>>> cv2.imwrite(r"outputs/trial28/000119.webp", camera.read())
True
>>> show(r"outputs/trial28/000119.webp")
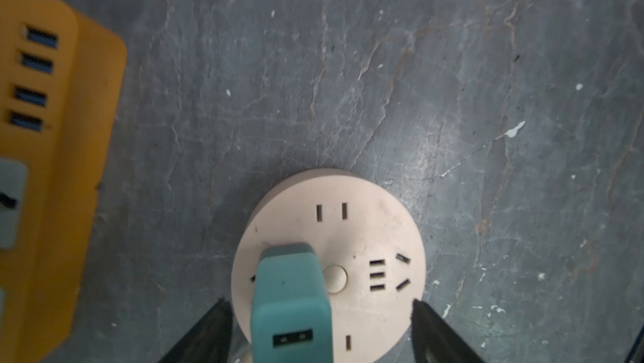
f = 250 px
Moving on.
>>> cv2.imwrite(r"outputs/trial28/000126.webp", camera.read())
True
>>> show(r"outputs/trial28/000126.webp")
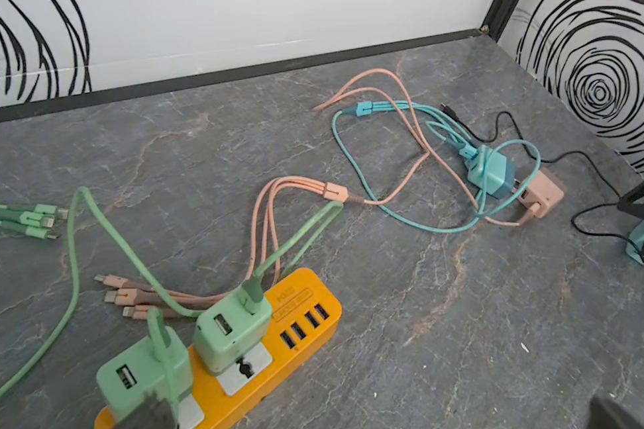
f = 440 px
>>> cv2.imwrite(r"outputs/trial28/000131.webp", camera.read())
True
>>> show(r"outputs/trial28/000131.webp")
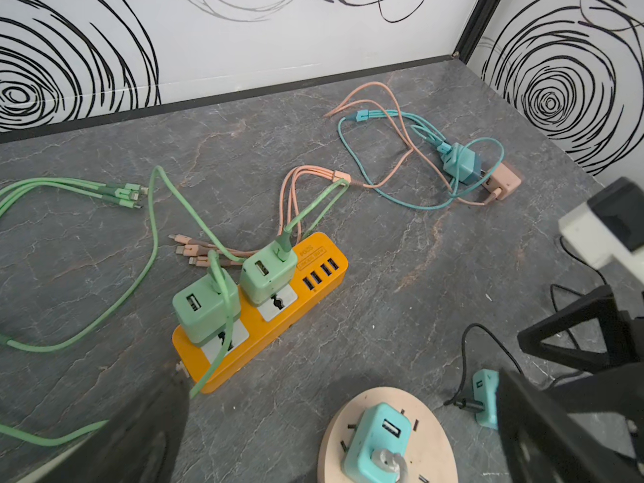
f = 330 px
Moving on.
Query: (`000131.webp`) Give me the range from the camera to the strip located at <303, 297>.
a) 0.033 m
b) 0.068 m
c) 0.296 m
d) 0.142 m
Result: c)
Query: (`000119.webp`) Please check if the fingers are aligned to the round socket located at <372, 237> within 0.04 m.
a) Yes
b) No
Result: a)
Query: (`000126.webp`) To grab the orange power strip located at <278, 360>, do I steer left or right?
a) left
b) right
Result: a)
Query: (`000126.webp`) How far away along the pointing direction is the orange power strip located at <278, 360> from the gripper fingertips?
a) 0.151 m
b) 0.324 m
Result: a)
